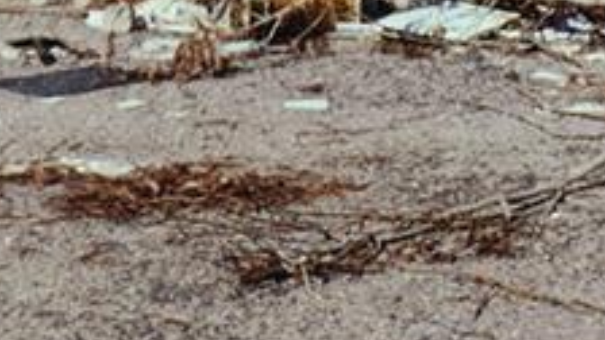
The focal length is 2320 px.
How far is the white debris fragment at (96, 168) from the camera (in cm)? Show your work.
Endpoints: (56, 161), (135, 169)
True size ≈ 26.2 cm
Size in the image = √((135 - 56)² + (169 - 161)²) = 79 px
Distance from the camera = focal length × true size / size in the image = 2320 × 26.2 / 79 = 769.4 cm
